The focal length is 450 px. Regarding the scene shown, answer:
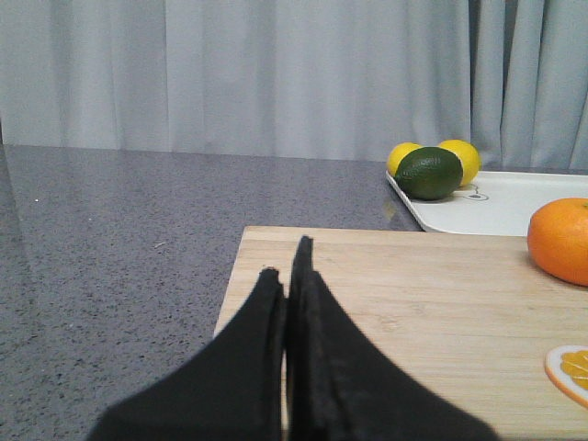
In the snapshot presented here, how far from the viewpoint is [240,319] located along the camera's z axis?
0.09 m

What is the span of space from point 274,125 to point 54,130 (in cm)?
37.5

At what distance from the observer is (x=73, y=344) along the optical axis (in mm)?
272

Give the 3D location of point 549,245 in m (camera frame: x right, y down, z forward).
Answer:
(0.190, 0.034, 0.338)

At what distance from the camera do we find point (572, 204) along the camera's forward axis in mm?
347

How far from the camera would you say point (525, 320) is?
0.29m

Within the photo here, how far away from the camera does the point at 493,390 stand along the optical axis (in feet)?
0.74

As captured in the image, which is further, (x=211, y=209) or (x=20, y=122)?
(x=20, y=122)

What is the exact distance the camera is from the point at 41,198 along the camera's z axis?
1.743 ft

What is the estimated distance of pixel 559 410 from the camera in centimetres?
21.5

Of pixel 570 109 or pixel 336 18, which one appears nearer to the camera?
pixel 336 18

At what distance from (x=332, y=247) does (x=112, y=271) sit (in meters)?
0.18

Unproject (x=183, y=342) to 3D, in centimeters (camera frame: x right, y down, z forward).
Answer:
(-6.9, 8.7, 27.9)

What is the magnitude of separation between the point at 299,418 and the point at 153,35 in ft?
2.44

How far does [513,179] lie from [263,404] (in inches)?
27.63

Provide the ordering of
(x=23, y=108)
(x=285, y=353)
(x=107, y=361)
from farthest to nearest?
1. (x=23, y=108)
2. (x=107, y=361)
3. (x=285, y=353)

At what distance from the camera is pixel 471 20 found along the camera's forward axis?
0.72 m

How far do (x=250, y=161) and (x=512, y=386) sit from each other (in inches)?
23.01

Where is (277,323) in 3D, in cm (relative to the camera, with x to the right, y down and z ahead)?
(-0.4, 2.8, 10.2)

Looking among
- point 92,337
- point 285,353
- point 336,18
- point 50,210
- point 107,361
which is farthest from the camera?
point 336,18

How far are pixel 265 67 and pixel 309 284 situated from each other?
0.68 metres

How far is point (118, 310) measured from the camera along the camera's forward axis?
0.31 metres
